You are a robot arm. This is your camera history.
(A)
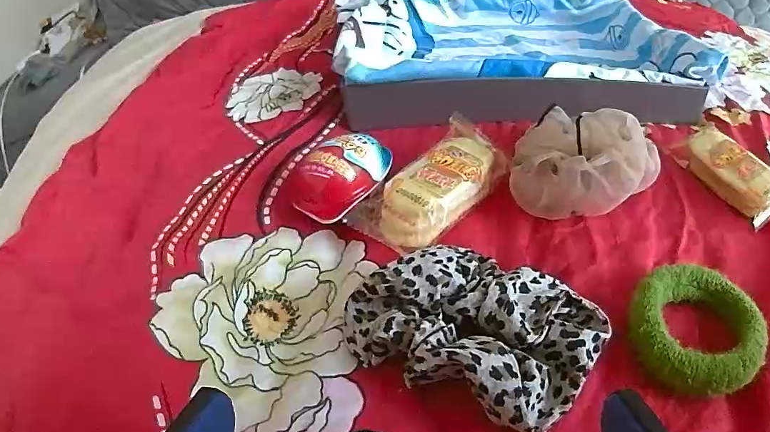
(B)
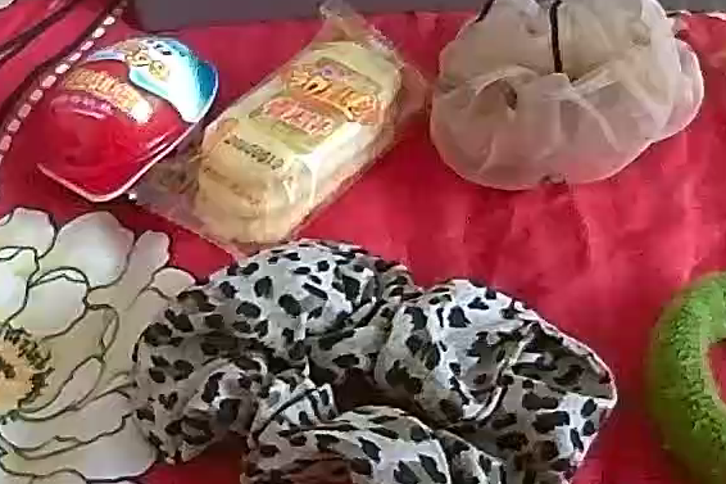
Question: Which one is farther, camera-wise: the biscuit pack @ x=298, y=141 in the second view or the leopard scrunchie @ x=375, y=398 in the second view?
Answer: The biscuit pack.

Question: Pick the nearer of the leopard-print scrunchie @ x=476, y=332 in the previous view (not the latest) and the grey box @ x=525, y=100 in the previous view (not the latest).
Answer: The leopard-print scrunchie.

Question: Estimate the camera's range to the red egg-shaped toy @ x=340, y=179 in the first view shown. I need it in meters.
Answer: 0.234 metres.

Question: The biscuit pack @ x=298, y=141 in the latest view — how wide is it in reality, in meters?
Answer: 0.044 metres.

